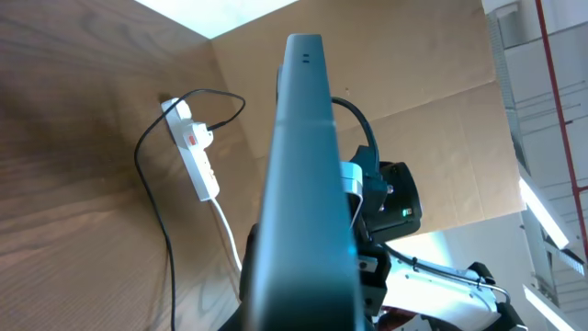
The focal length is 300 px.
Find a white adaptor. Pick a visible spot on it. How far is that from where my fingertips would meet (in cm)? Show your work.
Where the fingertips would meet: pixel (293, 271), depth: about 9.5 cm
White adaptor: pixel (193, 137), depth: about 55.9 cm
Ahead = object depth - fingertip depth = 55.9 - 9.5 = 46.4 cm
Right of the fingertips: about -19.2 cm
Down from the fingertips: about -8.7 cm
Straight-line distance = sqrt(ahead^2 + right^2 + down^2) = sqrt(46.4^2 + (-19.2)^2 + (-8.7)^2) = 51.0 cm
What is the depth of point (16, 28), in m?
0.329
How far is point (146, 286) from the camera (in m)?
0.400
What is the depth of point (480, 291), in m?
0.367
